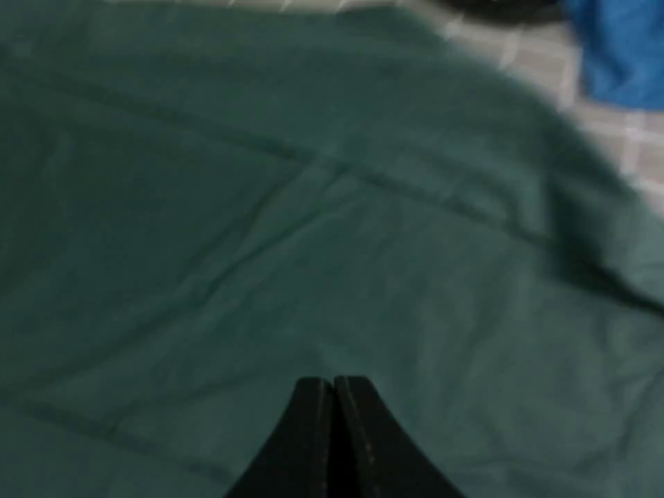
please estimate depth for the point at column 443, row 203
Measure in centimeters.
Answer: I'd estimate 43.8cm.
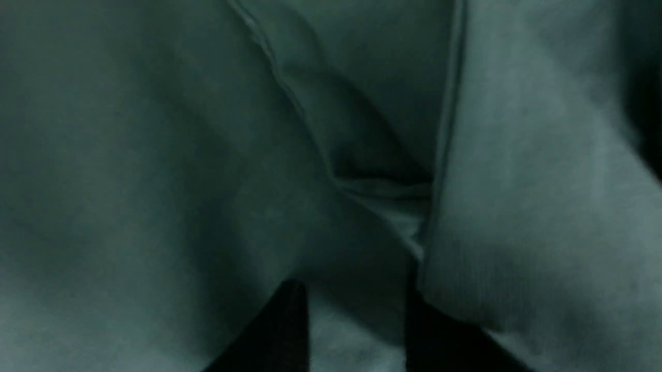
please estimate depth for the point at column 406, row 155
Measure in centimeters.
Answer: I'd estimate 11.4cm.
